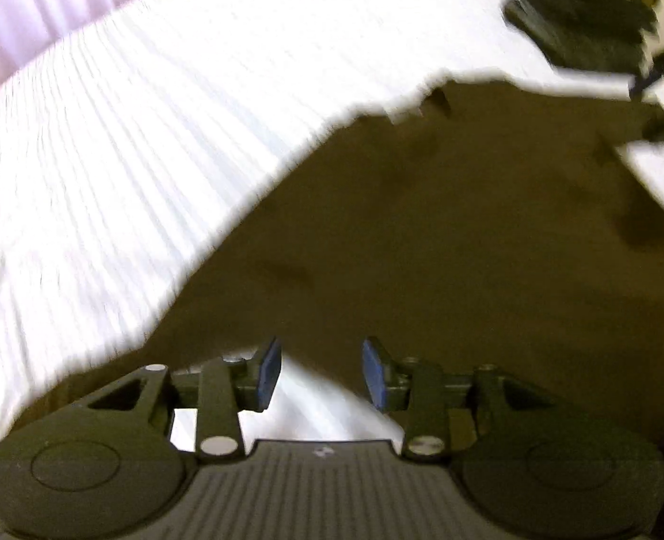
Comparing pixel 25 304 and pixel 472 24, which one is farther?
pixel 472 24

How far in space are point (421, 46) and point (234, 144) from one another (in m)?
0.341

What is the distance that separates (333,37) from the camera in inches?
18.85

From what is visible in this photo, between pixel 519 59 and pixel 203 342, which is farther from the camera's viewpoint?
pixel 519 59

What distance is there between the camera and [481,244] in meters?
0.294

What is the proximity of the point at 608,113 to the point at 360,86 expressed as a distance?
1.307 ft

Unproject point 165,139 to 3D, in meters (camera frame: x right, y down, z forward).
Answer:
(-0.200, -0.157, 0.376)

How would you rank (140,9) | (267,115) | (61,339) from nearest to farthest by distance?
(61,339) → (267,115) → (140,9)

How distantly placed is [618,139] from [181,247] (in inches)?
22.80

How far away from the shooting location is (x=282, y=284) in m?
0.285

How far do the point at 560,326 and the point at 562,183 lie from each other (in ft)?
0.564

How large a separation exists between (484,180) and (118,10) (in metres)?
1.051

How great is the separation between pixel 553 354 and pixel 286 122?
35.7 centimetres

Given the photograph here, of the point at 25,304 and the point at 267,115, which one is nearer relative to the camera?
the point at 25,304

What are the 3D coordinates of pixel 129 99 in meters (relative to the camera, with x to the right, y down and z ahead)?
(-0.304, -0.259, 0.431)

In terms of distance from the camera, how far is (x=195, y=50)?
1.594ft

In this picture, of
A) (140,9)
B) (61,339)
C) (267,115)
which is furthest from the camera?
(140,9)

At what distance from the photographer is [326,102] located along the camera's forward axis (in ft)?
1.292

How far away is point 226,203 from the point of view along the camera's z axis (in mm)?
326

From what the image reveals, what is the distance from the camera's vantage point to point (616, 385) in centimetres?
22.8

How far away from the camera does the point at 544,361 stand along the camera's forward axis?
24.4cm

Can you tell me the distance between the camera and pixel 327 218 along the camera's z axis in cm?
31.2

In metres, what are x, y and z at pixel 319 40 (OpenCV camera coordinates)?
(-0.020, -0.360, 0.476)
